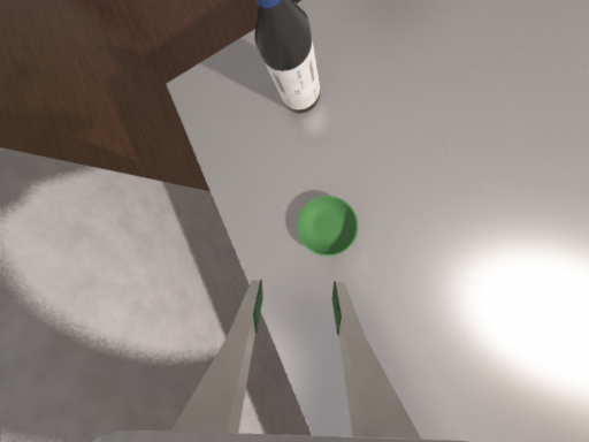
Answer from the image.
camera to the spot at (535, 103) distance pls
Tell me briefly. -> 375 millimetres, roughly.
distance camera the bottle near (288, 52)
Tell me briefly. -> I'd estimate 286 millimetres.
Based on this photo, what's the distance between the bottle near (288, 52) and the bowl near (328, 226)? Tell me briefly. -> roughly 256 millimetres
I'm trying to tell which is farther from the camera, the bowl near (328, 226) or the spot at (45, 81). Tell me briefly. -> The spot at (45, 81), I'd say.
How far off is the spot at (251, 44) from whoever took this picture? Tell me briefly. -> I'd estimate 456 millimetres.
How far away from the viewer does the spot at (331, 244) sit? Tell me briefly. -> Around 425 millimetres.
